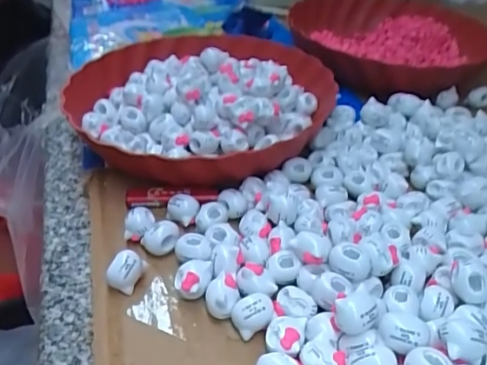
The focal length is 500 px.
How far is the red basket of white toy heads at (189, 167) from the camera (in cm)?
46.2
